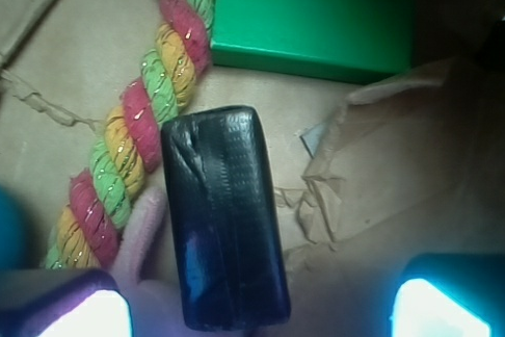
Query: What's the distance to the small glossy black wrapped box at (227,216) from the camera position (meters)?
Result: About 0.069 m from the camera.
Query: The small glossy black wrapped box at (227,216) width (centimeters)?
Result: Looks like 2.1 cm.
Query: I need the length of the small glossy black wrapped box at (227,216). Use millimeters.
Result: 46 mm end to end.
